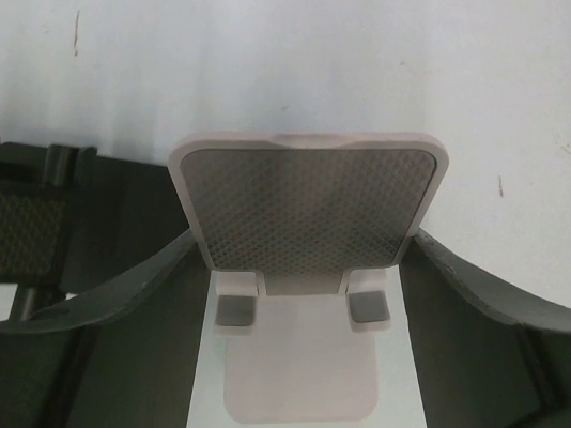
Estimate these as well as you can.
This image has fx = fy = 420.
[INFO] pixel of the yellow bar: Not found
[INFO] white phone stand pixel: [307, 209]
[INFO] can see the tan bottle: No
